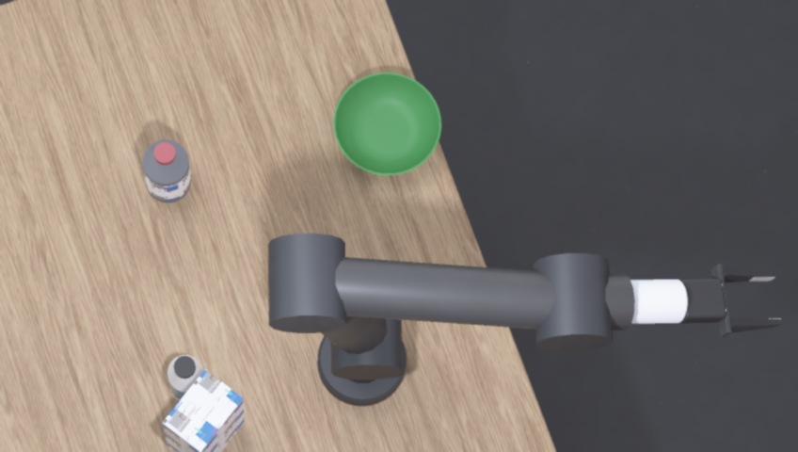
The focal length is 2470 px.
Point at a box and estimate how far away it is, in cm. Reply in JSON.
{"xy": [204, 417], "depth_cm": 334.9}
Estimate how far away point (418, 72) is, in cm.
463.6
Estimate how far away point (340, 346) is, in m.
3.291
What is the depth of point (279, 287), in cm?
307.0
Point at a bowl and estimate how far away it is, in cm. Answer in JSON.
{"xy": [387, 123], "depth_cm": 365.5}
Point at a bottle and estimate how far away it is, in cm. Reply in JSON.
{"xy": [167, 170], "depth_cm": 350.0}
